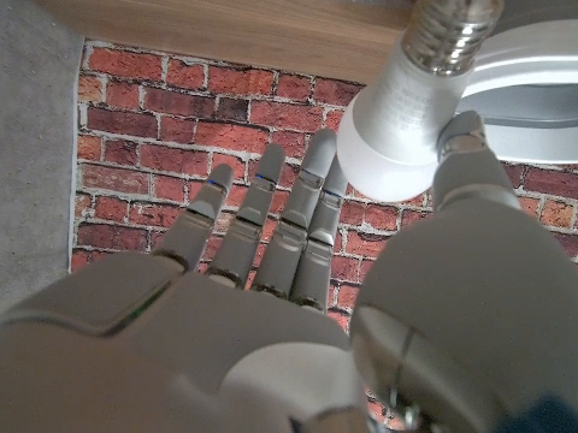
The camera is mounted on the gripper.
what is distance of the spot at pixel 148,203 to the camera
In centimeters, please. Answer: 74.9
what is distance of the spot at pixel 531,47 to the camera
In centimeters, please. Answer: 16.5
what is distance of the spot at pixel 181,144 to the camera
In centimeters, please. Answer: 73.0
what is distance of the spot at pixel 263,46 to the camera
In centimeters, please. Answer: 59.2
